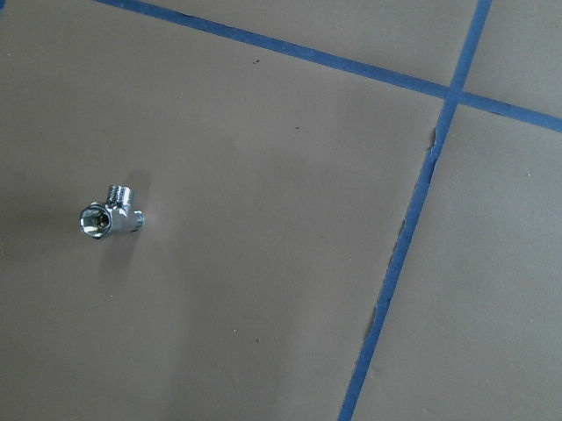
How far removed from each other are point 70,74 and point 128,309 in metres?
0.211

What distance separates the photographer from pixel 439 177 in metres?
0.321

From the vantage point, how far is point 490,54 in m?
0.318

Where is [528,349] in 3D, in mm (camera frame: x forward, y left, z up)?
(313, -190, -109)

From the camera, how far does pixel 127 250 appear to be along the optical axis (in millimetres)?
347

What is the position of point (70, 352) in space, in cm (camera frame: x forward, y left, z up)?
(35.0, 18.3, -12.4)

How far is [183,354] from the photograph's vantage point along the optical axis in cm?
34.0

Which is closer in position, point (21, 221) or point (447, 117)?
point (447, 117)

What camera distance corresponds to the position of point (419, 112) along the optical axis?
1.060 ft

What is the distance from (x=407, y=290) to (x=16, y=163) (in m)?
0.353

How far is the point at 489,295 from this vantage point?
0.316m

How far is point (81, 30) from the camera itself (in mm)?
354

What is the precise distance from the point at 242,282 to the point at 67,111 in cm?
21.4

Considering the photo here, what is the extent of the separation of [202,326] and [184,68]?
0.218 metres

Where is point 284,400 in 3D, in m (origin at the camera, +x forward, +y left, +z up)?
(0.331, -0.002, -0.156)

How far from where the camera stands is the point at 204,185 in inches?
13.41

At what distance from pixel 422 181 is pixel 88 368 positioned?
32.2 centimetres

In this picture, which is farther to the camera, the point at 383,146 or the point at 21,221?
the point at 21,221

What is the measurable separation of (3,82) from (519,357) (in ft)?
1.613

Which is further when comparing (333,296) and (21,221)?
(21,221)

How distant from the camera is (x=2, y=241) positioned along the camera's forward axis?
359 mm
